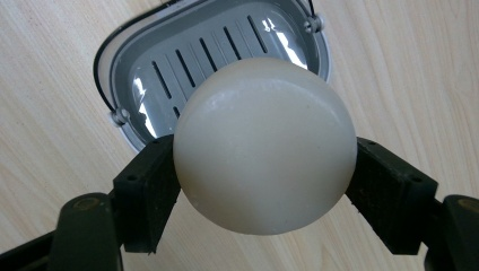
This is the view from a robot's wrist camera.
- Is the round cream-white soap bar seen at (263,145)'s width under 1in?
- No.
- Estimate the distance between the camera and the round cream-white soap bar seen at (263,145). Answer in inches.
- 3.0in.
